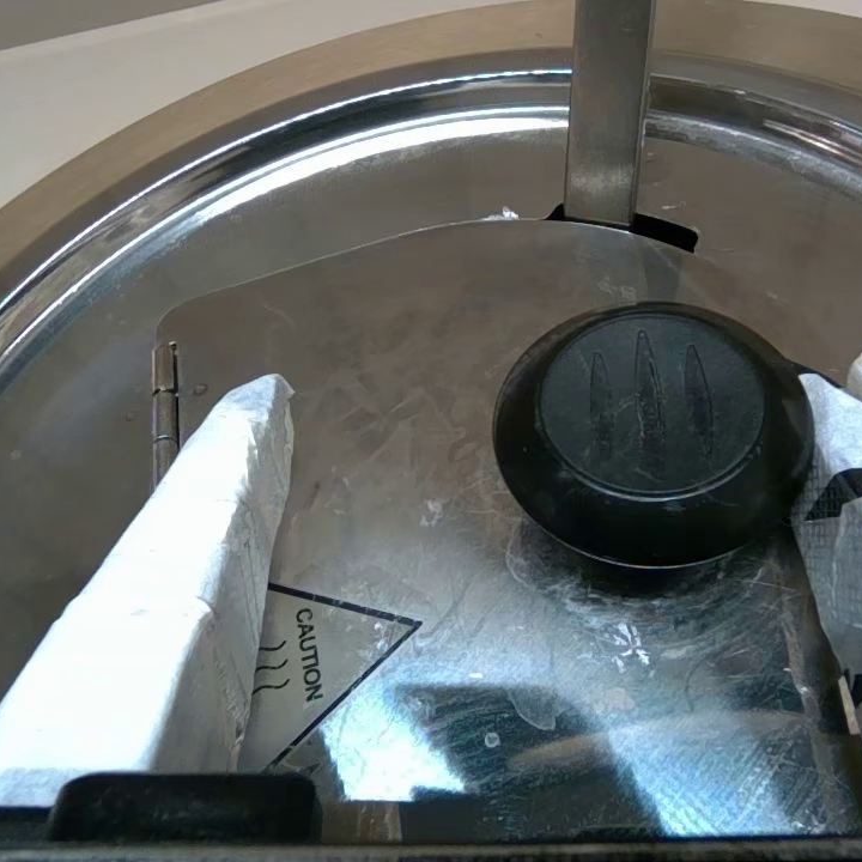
**Tell me how wide the black knob at [650, 414] is. Reply in plain English.**
It's about 1.7 inches across.

**Please compute the straight-line distance between the hinge at [165, 354] and the black knob at [650, 414]. Reply in plain English.**
It's about 3.8 inches.

**Pick the farther one: the hinge at [165, 354] or the black knob at [650, 414]. Reply in plain English.**
The hinge.

